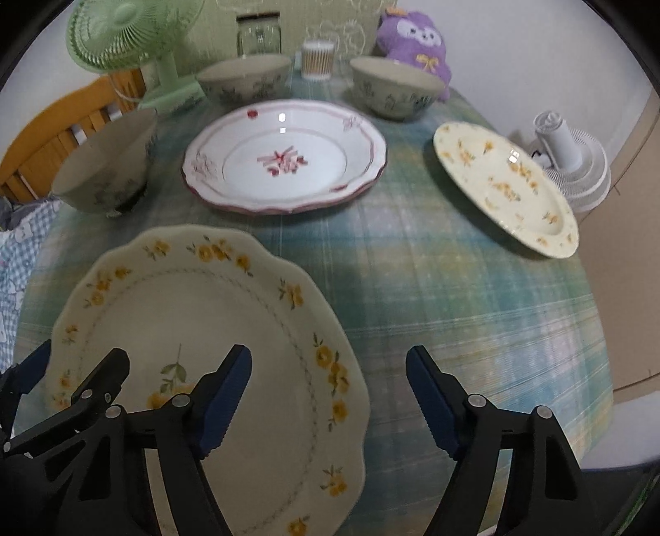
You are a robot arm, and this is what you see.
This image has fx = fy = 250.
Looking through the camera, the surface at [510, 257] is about 192 millimetres away.
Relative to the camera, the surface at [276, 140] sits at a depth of 227 millimetres.
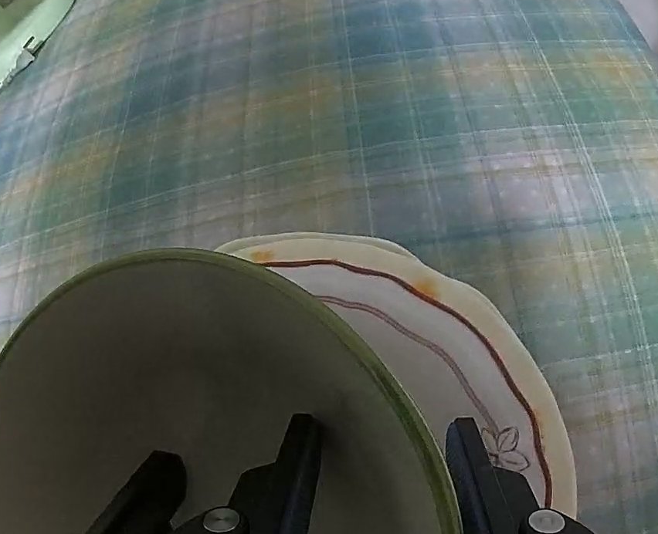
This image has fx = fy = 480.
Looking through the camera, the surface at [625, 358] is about 185 millimetres away.
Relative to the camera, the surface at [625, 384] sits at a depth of 180 millimetres.
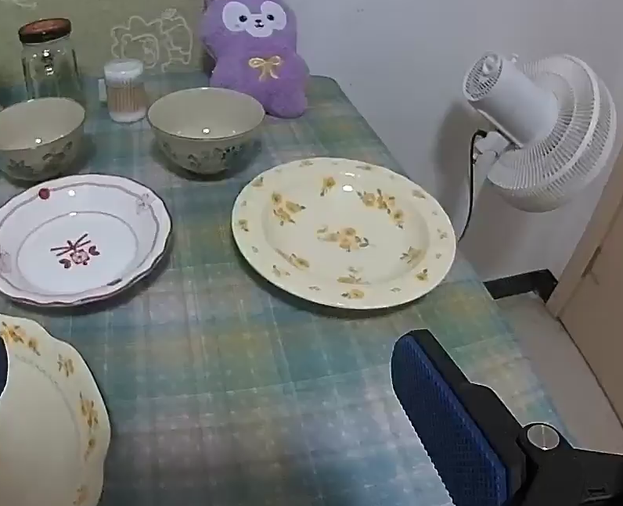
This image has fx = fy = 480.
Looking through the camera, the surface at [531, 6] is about 803 millimetres away.
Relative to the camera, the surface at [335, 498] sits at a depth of 285 millimetres.
